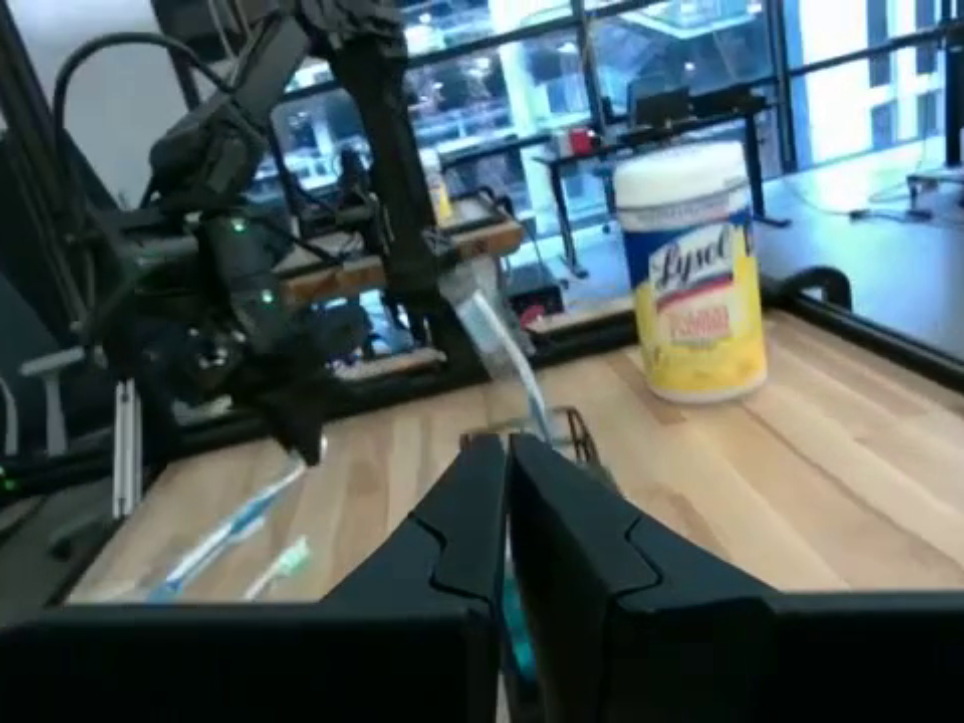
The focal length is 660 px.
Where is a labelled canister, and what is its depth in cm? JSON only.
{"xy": [681, 183], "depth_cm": 51.1}
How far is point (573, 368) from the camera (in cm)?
71.5
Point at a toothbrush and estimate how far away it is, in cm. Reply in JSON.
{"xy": [292, 559], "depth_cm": 49.8}
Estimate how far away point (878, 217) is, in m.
3.608
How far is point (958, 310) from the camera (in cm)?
240.3
